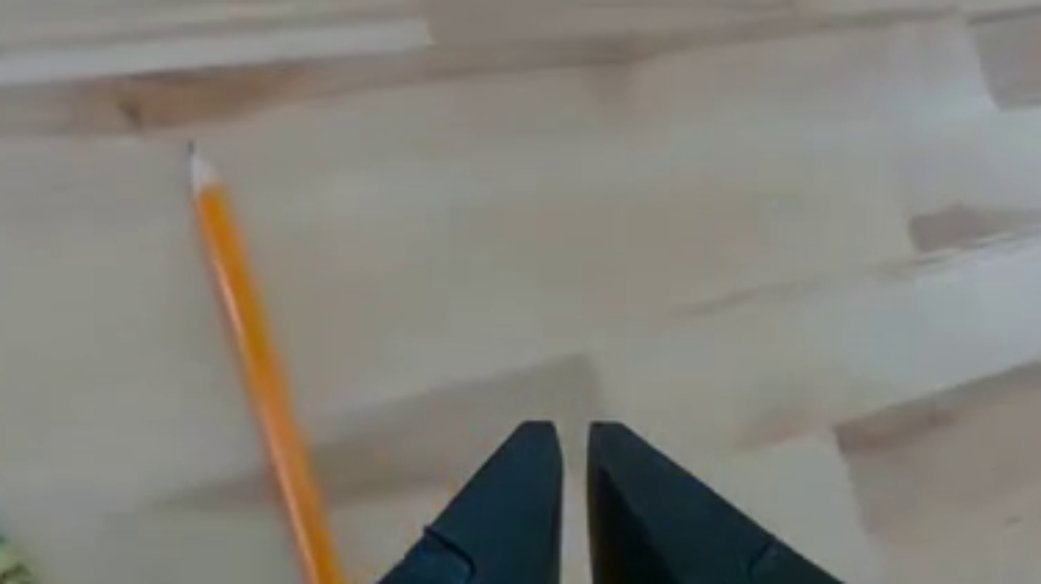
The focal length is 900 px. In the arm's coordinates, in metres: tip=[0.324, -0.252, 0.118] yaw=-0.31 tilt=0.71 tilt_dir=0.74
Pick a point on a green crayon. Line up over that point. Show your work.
Green crayon: at (4, 574)
Spot straight below the gripper: (350, 502)
Error right in the picture ≈ -0.073 m
Error up in the picture ≈ -0.016 m
Picture right, in the arm's axes = (cos(yaw), sin(yaw)) = (cos(-0.31), sin(-0.31)) = (0.952, -0.305)
Picture up, in the arm's axes = (-sin(yaw), cos(yaw)) = (0.305, 0.952)
Move = error right * picture right + error up * picture up = -0.073 * (0.952, -0.305) + (-0.016) * (0.305, 0.952) = (-0.074, 0.007) m
Goal = tip + move = (0.324, -0.252) + (-0.074, 0.007) = (0.250, -0.245) m
Length of the move = sqrt((-0.074)^2 + 0.007^2) = 0.074 m
Lined up to begin with (within 0.02 m)? 0.074 >= 0.02, so no
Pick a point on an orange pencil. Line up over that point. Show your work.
Orange pencil: at (264, 383)
Spot straight below the gripper: (350, 502)
Error right in the picture ≈ -0.022 m
Error up in the picture ≈ 0.027 m
Picture right, in the arm's axes = (cos(yaw), sin(yaw)) = (cos(-0.31), sin(-0.31)) = (0.952, -0.305)
Picture up, in the arm's axes = (-sin(yaw), cos(yaw)) = (0.305, 0.952)
Move = error right * picture right + error up * picture up = -0.022 * (0.952, -0.305) + 0.027 * (0.305, 0.952) = (-0.013, 0.032) m
Goal = tip + move = (0.324, -0.252) + (-0.013, 0.032) = (0.311, -0.220) m
Length of the move = sqrt((-0.013)^2 + 0.032^2) = 0.035 m
Lined up to begin with (within 0.02 m)? 0.035 >= 0.02, so no
